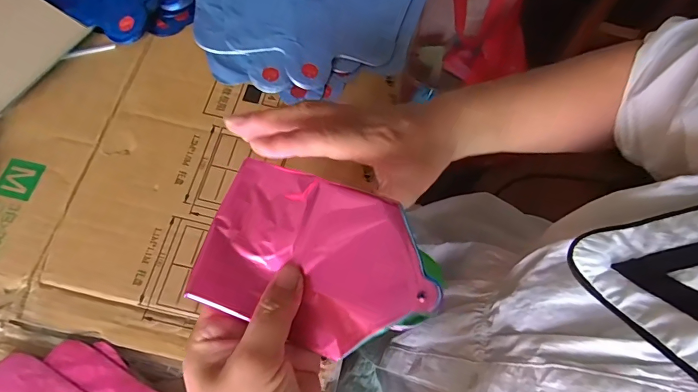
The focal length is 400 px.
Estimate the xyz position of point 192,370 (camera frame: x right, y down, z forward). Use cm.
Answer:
(-7.9, 8.9, 20.1)

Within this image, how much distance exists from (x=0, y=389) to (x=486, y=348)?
0.347 m

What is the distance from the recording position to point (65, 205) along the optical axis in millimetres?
329

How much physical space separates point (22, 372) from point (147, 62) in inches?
10.77

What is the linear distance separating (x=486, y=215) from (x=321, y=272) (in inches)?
12.59

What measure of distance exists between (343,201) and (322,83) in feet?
0.635

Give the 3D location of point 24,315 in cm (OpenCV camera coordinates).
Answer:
(-24.6, 9.1, 30.0)

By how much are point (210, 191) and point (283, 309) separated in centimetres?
17.3

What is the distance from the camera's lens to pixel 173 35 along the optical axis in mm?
387

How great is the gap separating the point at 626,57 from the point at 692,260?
19.6 cm

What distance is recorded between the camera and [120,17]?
0.385m

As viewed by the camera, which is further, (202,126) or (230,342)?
(202,126)

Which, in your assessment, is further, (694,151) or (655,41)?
(655,41)

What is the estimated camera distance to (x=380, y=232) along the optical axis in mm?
207

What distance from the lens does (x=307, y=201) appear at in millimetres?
231

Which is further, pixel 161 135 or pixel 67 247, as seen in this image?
pixel 161 135

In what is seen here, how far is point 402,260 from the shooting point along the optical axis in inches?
7.63

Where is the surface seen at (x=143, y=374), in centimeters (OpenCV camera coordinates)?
(-15.2, 13.2, 29.3)

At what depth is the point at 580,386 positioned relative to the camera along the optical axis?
0.198 m

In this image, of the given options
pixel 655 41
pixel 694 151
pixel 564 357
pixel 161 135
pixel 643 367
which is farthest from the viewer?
pixel 161 135

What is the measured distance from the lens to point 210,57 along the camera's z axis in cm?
38.1

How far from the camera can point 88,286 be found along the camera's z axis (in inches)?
12.18

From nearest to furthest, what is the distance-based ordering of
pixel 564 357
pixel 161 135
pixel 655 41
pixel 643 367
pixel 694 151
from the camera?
pixel 643 367, pixel 564 357, pixel 694 151, pixel 655 41, pixel 161 135
